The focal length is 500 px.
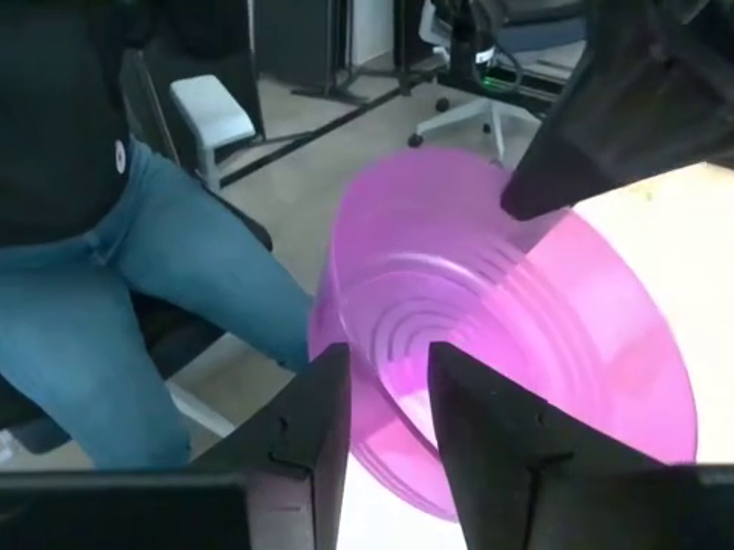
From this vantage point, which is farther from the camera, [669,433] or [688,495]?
[669,433]

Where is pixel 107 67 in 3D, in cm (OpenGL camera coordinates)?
(-31.6, 25.3, -59.7)

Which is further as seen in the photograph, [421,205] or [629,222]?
[629,222]

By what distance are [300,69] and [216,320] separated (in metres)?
2.789

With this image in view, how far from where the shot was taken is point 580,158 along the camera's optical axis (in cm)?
16.7

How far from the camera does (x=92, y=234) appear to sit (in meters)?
0.667

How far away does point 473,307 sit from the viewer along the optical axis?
0.189 metres

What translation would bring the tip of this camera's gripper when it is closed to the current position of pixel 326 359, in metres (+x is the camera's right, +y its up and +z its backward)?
(-0.014, 0.003, 0.014)

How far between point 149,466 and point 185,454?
0.054 m

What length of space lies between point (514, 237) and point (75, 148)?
592 millimetres

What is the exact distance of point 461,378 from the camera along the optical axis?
8.7cm

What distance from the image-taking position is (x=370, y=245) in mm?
169

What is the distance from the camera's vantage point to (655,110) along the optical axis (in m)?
0.150

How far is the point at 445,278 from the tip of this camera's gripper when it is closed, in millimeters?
84

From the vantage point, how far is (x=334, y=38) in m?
3.064

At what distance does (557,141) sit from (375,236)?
0.067 m

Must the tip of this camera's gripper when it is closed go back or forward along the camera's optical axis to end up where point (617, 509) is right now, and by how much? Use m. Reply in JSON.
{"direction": "back", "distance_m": 0.063}

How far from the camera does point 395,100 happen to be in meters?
3.020

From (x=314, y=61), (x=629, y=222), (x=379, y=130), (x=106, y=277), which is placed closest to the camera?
(x=629, y=222)

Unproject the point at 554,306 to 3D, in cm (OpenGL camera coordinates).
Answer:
(7.0, -1.2, -19.2)

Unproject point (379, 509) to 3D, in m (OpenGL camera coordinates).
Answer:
(0.007, -0.133, -0.282)

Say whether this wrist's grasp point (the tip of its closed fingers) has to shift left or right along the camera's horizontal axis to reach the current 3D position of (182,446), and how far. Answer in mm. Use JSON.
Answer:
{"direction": "left", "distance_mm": 247}

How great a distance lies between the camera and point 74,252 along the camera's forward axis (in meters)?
0.660

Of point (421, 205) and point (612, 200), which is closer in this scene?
point (421, 205)

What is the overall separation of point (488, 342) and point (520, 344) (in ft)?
0.044

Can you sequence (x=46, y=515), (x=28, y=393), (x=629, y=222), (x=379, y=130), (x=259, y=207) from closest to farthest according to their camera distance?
1. (x=46, y=515)
2. (x=629, y=222)
3. (x=28, y=393)
4. (x=259, y=207)
5. (x=379, y=130)

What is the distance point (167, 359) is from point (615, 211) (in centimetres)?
67.3
